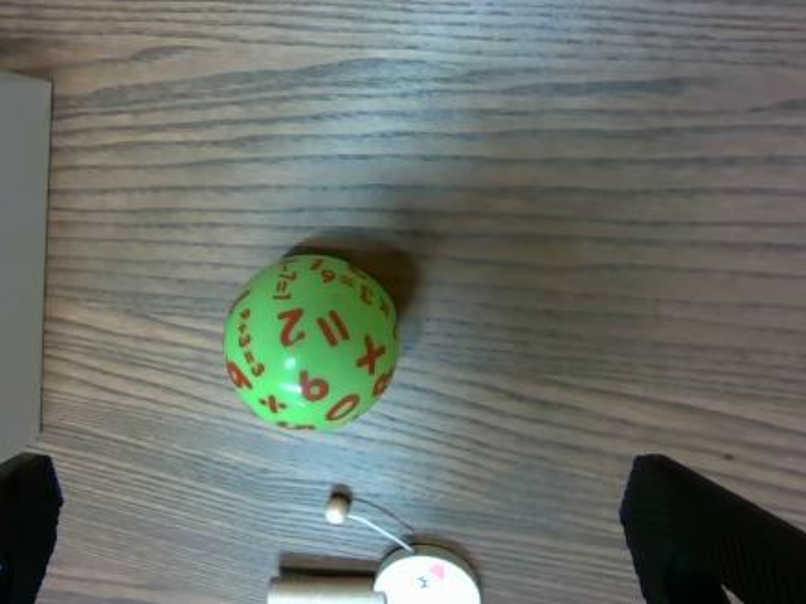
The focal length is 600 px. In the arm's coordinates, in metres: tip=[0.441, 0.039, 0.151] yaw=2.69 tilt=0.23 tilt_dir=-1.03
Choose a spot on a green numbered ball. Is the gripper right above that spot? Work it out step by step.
Green numbered ball: pixel (311, 331)
Spot straight below the gripper: (411, 245)
Offset right in the picture ≈ -0.027 m
Offset up in the picture ≈ -0.014 m
Picture right, in the arm's axes = (cos(yaw), sin(yaw)) = (cos(2.69), sin(2.69)) = (-0.900, 0.436)
Picture up, in the arm's axes = (-sin(yaw), cos(yaw)) = (-0.436, -0.900)
Move = offset right × picture right + offset up × picture up = -0.027 × (-0.900, 0.436) + (-0.014) × (-0.436, -0.900) = (0.030, 0.001) m
Target = tip + move = (0.441, 0.039) + (0.030, 0.001) = (0.471, 0.040) m
Length of the move = √(0.030² + 0.001²) = 0.030 m
Lined up (within 0.02 m)? 0.030 ≥ 0.02, so no
